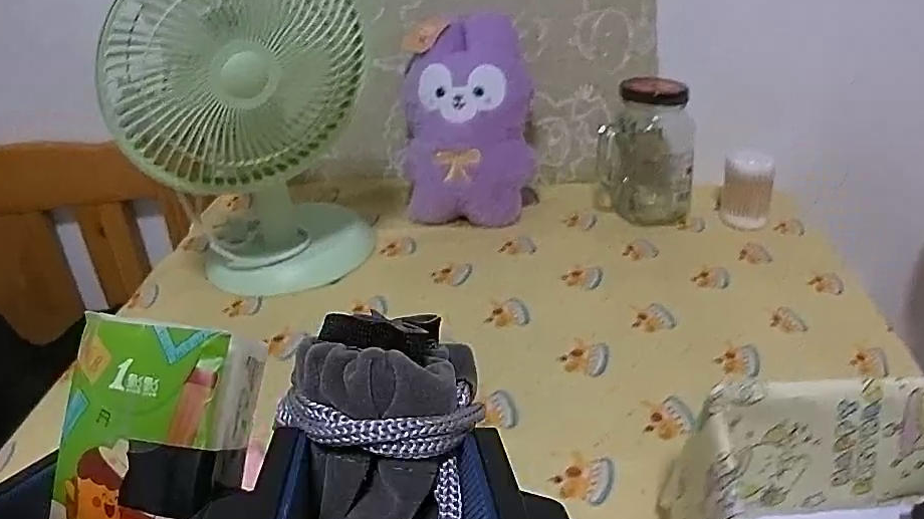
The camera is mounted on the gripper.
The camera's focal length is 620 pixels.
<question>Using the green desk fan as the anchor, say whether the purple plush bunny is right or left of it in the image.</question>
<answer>right</answer>
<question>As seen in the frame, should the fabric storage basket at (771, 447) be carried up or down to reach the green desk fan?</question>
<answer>up</answer>
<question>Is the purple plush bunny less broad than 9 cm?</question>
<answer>no</answer>
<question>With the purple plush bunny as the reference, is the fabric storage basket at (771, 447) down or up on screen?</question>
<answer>down</answer>
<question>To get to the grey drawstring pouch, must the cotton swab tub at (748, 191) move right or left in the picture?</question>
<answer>left</answer>
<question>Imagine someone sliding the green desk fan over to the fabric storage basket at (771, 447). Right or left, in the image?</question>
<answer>right</answer>
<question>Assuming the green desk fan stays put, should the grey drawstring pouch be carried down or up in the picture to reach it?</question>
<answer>up</answer>
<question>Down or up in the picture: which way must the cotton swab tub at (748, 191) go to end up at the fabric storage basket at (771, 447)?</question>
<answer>down</answer>
